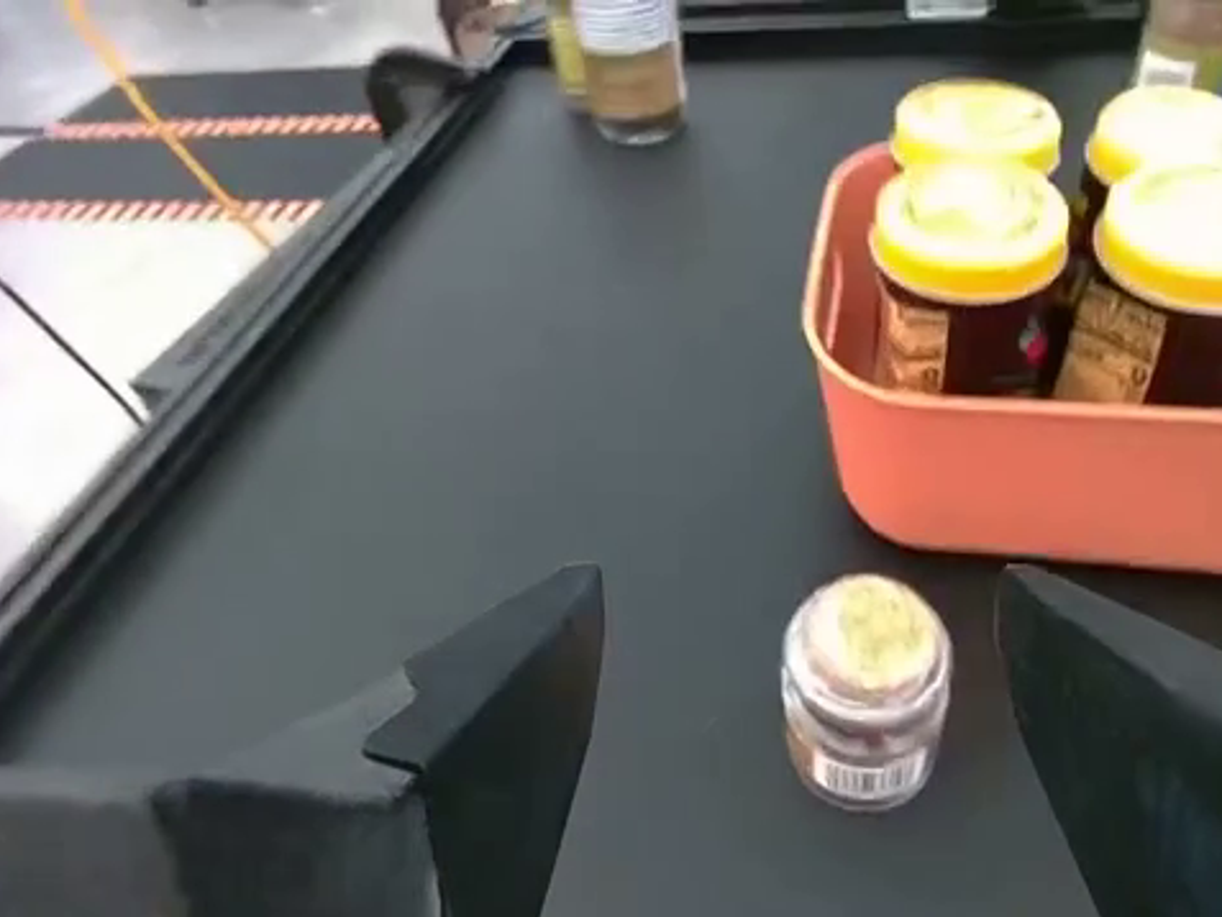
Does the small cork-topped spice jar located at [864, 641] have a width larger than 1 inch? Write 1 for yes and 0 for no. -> 1
